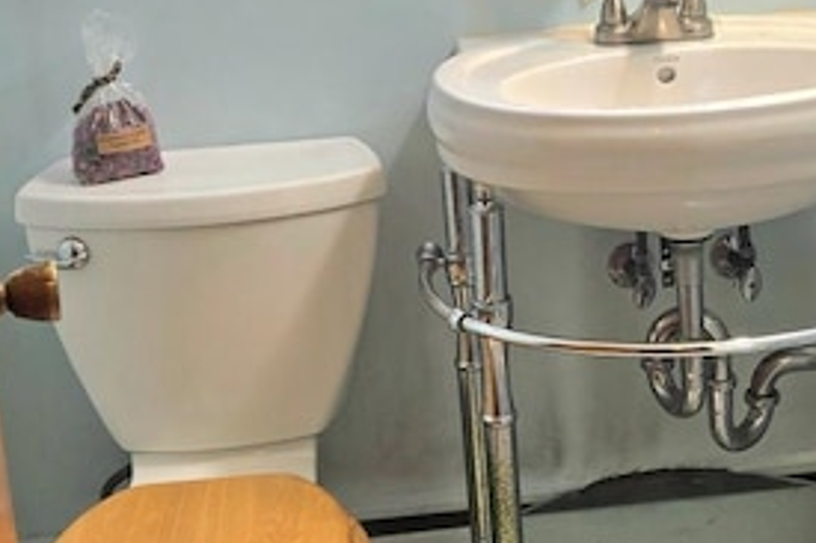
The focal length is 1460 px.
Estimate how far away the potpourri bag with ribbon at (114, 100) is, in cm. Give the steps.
Edges: (93, 20), (122, 183)
Actual size ≈ 20.9 cm
Size in pixels = √((122 − 93)² + (183 − 20)²) = 166 px
Distance from the camera = focal length × actual size ÷ size in pixels = 1460 × 20.9 ÷ 166 = 183.8 cm
